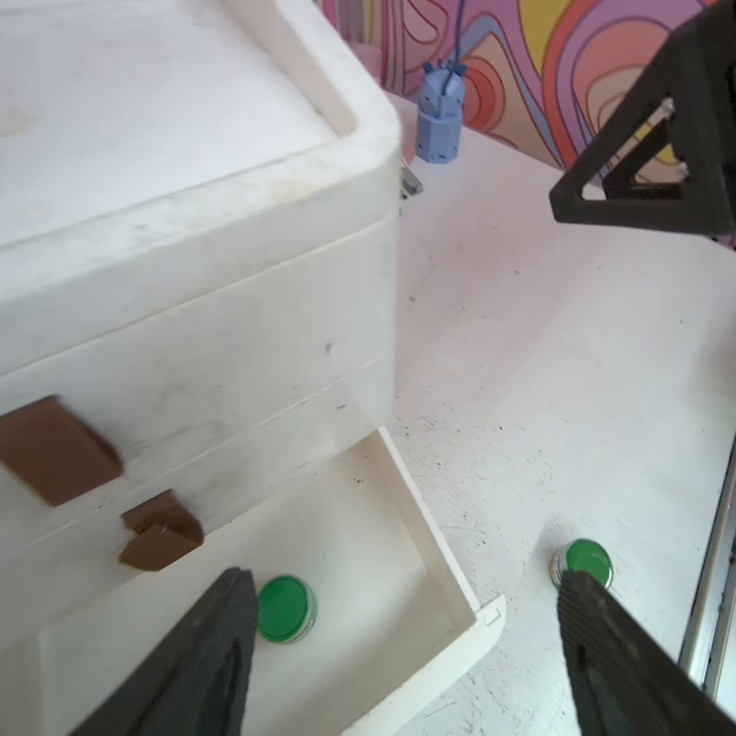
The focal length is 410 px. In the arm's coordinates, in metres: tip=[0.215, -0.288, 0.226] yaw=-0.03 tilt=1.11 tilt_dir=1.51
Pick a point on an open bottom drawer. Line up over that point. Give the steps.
Open bottom drawer: at (427, 530)
Where the gripper would land: (395, 653)
Offset right in the picture ≈ 0.016 m
Offset up in the picture ≈ 0.056 m
Picture right, in the arm's axes = (cos(yaw), sin(yaw)) = (cos(-0.03), sin(-0.03)) = (1.000, -0.030)
Picture up, in the arm's axes = (-sin(yaw), cos(yaw)) = (0.030, 1.000)
Move = offset right × picture right + offset up × picture up = 0.016 × (1.000, -0.030) + 0.056 × (0.030, 1.000) = (0.018, 0.056) m
New position = tip + move = (0.215, -0.288) + (0.018, 0.056) = (0.233, -0.232) m
Length of the move = √(0.018² + 0.056²) = 0.059 m
Lined up already (within 0.02 m)? 0.059 ≥ 0.02, so no
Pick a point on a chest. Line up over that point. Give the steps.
Chest: at (148, 319)
Where the gripper would land: (395, 653)
Offset right in the picture ≈ -0.079 m
Offset up in the picture ≈ 0.064 m
Picture right, in the arm's axes = (cos(yaw), sin(yaw)) = (cos(-0.03), sin(-0.03)) = (1.000, -0.030)
Picture up, in the arm's axes = (-sin(yaw), cos(yaw)) = (0.030, 1.000)
Move = offset right × picture right + offset up × picture up = -0.079 × (1.000, -0.030) + 0.064 × (0.030, 1.000) = (-0.077, 0.066) m
New position = tip + move = (0.215, -0.288) + (-0.077, 0.066) = (0.138, -0.222) m
Length of the move = √((-0.077)² + 0.066²) = 0.101 m
Lined up already (within 0.02 m)? 0.101 ≥ 0.02, so no
